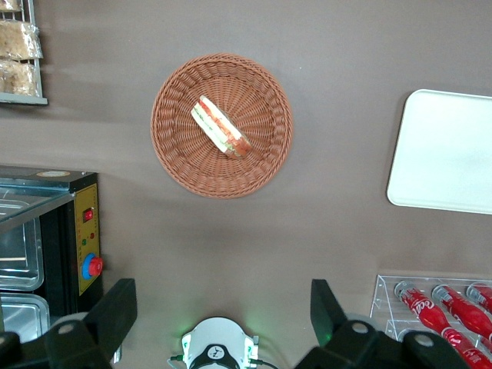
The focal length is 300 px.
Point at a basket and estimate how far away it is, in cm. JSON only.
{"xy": [173, 150], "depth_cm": 65.3}
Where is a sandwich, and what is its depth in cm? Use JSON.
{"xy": [220, 127], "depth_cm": 56.3}
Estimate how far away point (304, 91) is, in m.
0.653
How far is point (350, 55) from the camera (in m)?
0.638
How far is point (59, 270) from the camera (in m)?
0.595
